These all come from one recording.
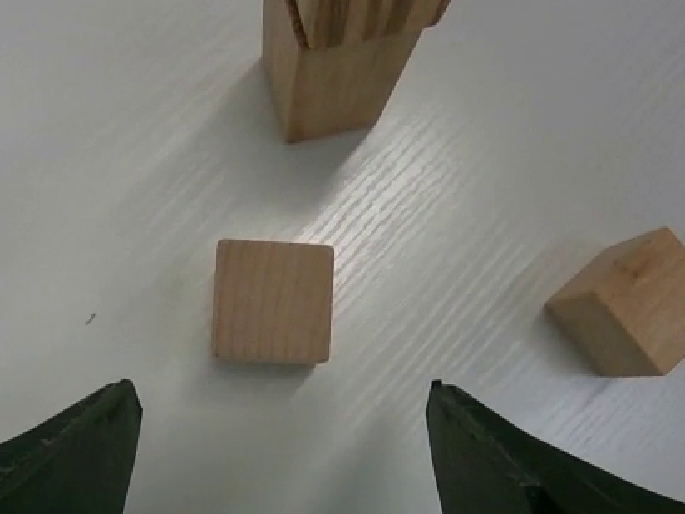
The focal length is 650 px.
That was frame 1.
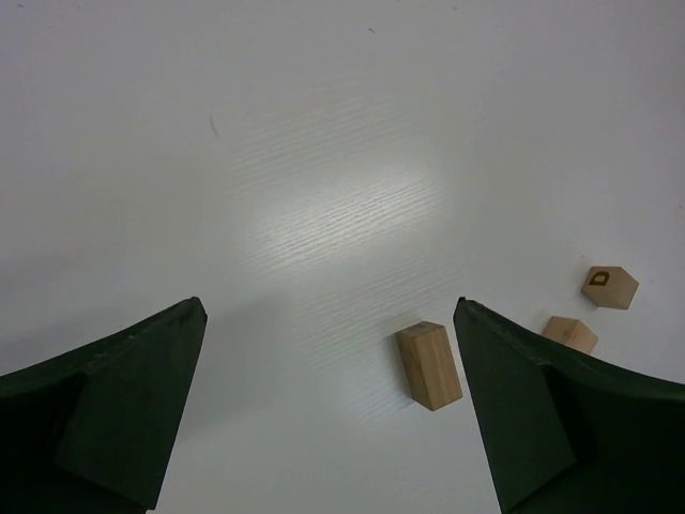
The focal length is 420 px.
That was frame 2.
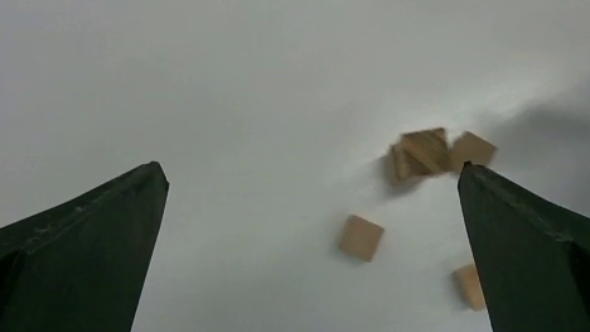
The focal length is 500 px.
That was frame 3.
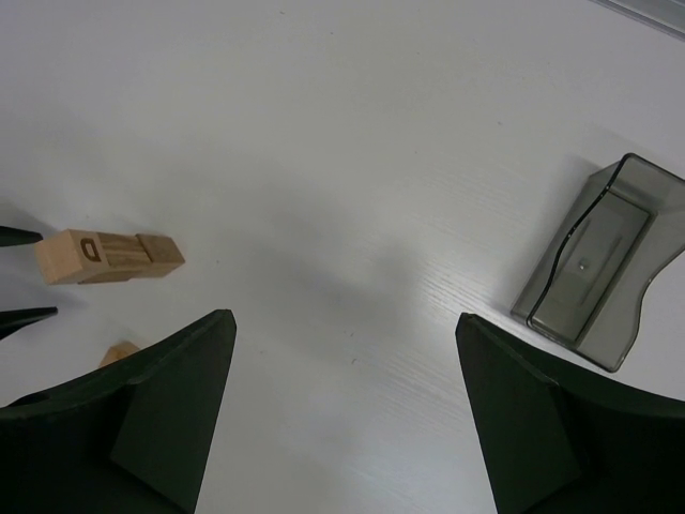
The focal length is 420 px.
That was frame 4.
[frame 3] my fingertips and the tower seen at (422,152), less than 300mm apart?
Yep
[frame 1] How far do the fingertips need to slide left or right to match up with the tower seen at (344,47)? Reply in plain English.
In the left-right direction, the tower seen at (344,47) is displaced from the claw by 15mm right.
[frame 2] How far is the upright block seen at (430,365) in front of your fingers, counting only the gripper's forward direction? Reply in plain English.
The gripper's remaining advance to be level with the upright block seen at (430,365) is 58mm.
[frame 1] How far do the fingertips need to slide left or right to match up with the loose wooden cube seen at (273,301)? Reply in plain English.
The lateral shift required before the jaws line up with the loose wooden cube seen at (273,301) is 2mm left.
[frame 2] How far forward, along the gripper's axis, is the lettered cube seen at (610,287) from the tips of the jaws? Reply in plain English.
Counting only the direction the gripper points, the lettered cube seen at (610,287) is ahead of the jaw tips by 139mm.
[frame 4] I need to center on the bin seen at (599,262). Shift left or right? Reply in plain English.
To center on the bin seen at (599,262), the arm must translate right.
